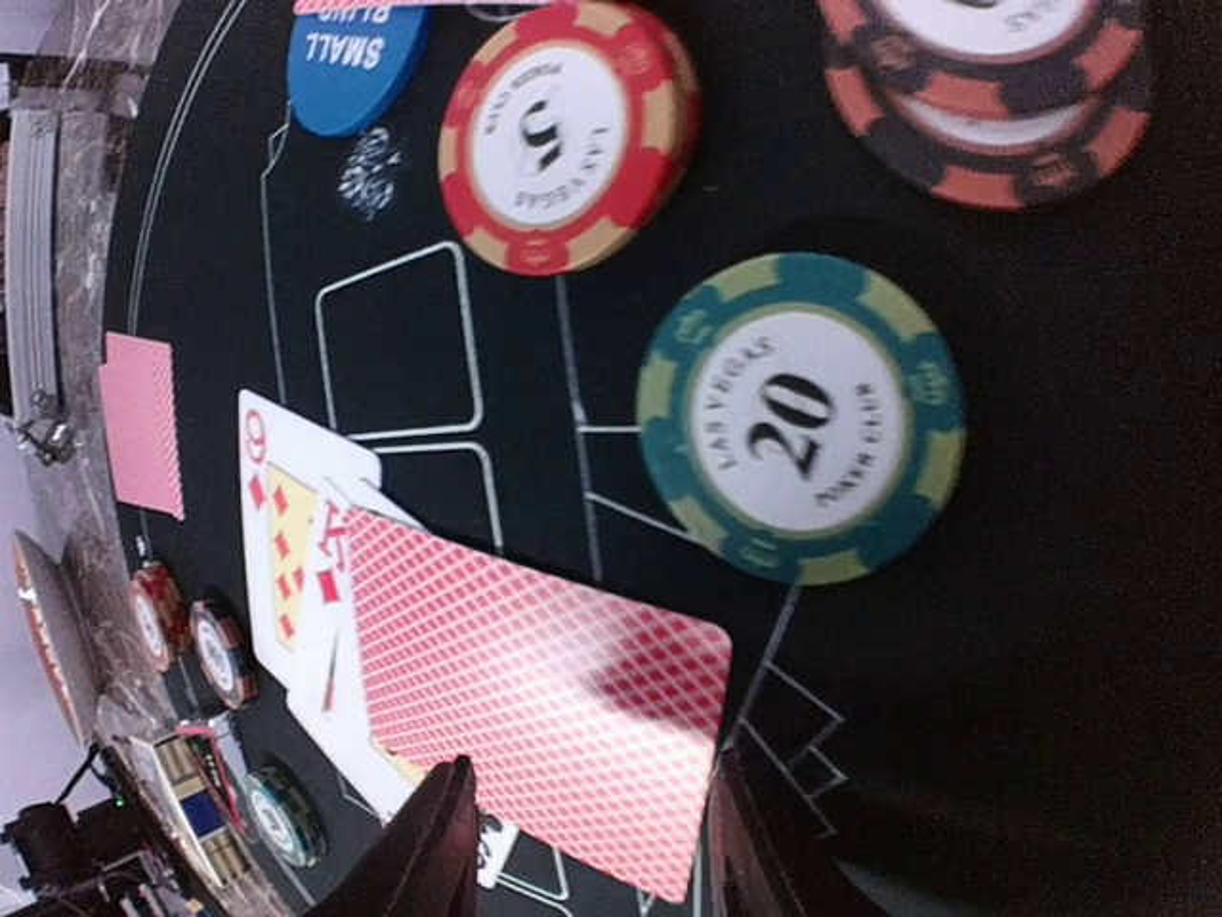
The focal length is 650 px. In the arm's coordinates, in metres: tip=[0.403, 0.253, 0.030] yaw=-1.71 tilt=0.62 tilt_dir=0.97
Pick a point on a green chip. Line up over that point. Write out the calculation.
Green chip: pixel (799, 400)
Where the gripper would land: (636, 752)
Offset right in the picture ≈ 0.026 m
Offset up in the picture ≈ 0.061 m
Picture right, in the arm's axes = (cos(yaw), sin(yaw)) = (cos(-1.71), sin(-1.71)) = (-0.139, -0.990)
Picture up, in the arm's axes = (-sin(yaw), cos(yaw)) = (0.990, -0.139)
Move = offset right · picture right + offset up · picture up = 0.026 · (-0.139, -0.990) + 0.061 · (0.990, -0.139) = (0.057, -0.034) m
Goal = tip + move = (0.403, 0.253) + (0.057, -0.034) = (0.460, 0.219) m
Distance to move = √(0.057² + (-0.034)²) = 0.066 m
Lined up already (within 0.02 m)? 0.066 ≥ 0.02, so no
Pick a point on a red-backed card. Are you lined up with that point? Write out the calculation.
Red-backed card: pixel (579, 696)
Where the gripper would land: (636, 752)
Offset right in the picture ≈ -0.011 m
Offset up in the picture ≈ 0.008 m
Picture right, in the arm's axes = (cos(yaw), sin(yaw)) = (cos(-1.71), sin(-1.71)) = (-0.139, -0.990)
Picture up, in the arm's axes = (-sin(yaw), cos(yaw)) = (0.990, -0.139)
Move = offset right · picture right + offset up · picture up = -0.011 · (-0.139, -0.990) + 0.008 · (0.990, -0.139) = (0.009, 0.010) m
Goal = tip + move = (0.403, 0.253) + (0.009, 0.010) = (0.412, 0.263) m
Distance to move = √(0.009² + 0.010²) = 0.013 m
Lined up (within 0.02 m)? 0.013 < 0.02, so yes
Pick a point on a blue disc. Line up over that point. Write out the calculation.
Blue disc: pixel (354, 58)
Where the gripper would land: (636, 752)
Offset right in the picture ≈ -0.060 m
Offset up in the picture ≈ 0.128 m
Picture right, in the arm's axes = (cos(yaw), sin(yaw)) = (cos(-1.71), sin(-1.71)) = (-0.139, -0.990)
Picture up, in the arm's axes = (-sin(yaw), cos(yaw)) = (0.990, -0.139)
Move = offset right · picture right + offset up · picture up = -0.060 · (-0.139, -0.990) + 0.128 · (0.990, -0.139) = (0.135, 0.042) m
Goal = tip + move = (0.403, 0.253) + (0.135, 0.042) = (0.538, 0.295) m
Distance to move = √(0.135² + 0.042²) = 0.141 m
Lined up already (within 0.02 m)? 0.141 ≥ 0.02, so no
